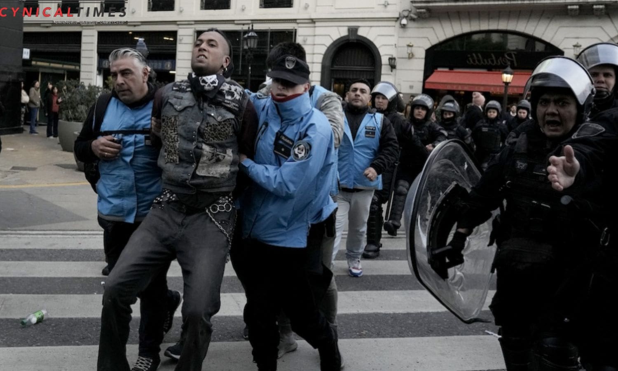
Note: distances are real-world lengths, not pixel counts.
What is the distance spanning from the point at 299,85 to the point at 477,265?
1.60 metres

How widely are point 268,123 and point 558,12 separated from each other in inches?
863

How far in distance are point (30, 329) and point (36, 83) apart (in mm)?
18410

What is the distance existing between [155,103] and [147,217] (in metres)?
0.62

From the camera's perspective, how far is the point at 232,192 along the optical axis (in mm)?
3396

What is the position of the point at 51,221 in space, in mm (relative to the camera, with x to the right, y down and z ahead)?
(-3191, 447, 7914)

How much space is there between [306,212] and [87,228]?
199 inches

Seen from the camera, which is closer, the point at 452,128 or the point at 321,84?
the point at 452,128

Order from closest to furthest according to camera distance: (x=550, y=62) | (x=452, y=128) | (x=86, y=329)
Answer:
(x=550, y=62)
(x=86, y=329)
(x=452, y=128)

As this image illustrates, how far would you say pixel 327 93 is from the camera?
170 inches

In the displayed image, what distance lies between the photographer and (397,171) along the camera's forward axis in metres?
8.19

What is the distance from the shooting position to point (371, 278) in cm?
636

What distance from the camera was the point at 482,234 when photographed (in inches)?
154

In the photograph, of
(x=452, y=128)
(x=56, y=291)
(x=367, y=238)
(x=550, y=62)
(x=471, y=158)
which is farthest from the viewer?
(x=452, y=128)

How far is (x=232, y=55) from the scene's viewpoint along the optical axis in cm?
360

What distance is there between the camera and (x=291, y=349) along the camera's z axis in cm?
429

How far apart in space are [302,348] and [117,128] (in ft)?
6.35

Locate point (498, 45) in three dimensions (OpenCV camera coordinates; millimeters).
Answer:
(7066, -5209, 23766)

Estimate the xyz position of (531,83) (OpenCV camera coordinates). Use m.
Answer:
(1.10, -0.50, 3.14)

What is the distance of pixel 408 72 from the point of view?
24.7 m

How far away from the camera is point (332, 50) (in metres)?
25.8

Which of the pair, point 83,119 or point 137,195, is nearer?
point 137,195

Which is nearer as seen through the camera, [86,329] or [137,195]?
[137,195]
